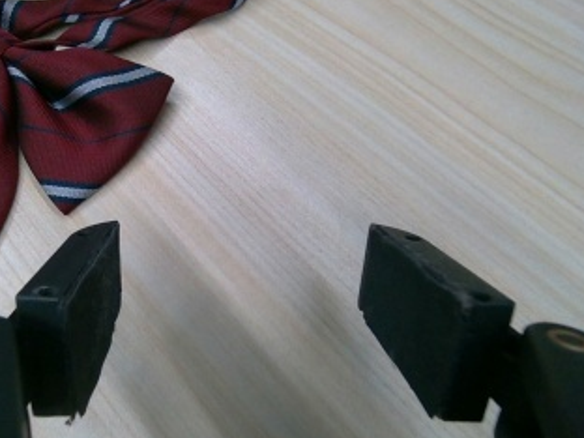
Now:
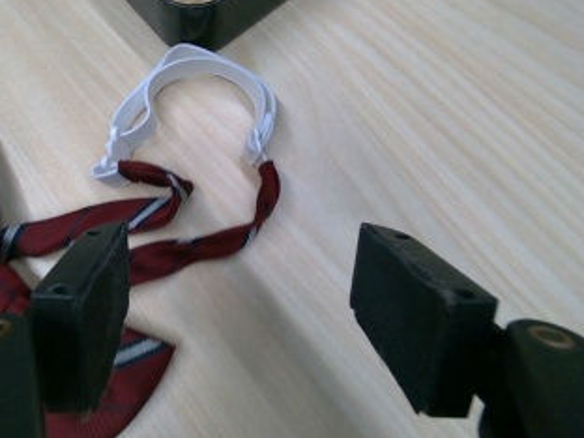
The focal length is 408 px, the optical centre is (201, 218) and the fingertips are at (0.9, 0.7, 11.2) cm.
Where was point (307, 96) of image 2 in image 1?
out of view
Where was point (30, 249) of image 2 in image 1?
[28, 23]
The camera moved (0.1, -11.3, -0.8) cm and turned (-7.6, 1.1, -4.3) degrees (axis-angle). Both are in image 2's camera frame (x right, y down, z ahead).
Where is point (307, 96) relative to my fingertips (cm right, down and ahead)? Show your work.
Match in image 1: out of view, so can't triangulate
Depth ≈ 17.0 cm
Right of the camera = (x - centre x) · depth / focal length = (307 - 201) · 17.0 / 408 = 4.4 cm
Down from the camera = (y - centre y) · depth / focal length = (96 - 218) · 17.0 / 408 = -5.1 cm
Offset = (right, down, depth) - fingertips = (4.4, -5.1, 17.0) - (0.9, 0.7, 11.2) = (3.5, -5.8, 5.8) cm
Is that point where the fingertips would close? no
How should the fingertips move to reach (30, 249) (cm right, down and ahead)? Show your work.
Match in image 1: (28, 23)
Lens distortion: small
With the camera's turn undone = (28, 23) rotated by (7.6, -1.1, 4.3) degrees = (23, -65)
Disparity in y = -65 - 249 = -314 px
Pixels from centre = -65 - 218 = -283 px
Depth = (focal length · move down - pixels from centre · move ahead) / disparity = (408 · (-11.3) - (-283) · (-0.8)) / (-314) = (-4610.4 - 226.4) / (-314) = -4836.8 / (-314) = 15.4 cm
Right of the camera = (x - centre x) · depth / focal length = (30 - 201) · 15.4 / 408 = -6.5 cm
Down from the camera = (y - centre y) · depth / focal length = (249 - 218) · 15.4 / 408 = 1.2 cm
Offset = (right, down, depth) - fingertips = (-6.5, 1.2, 15.4) - (0.9, 0.7, 11.2) = (-7.4, 0.5, 4.2) cm
Is that point where the fingertips would close? no
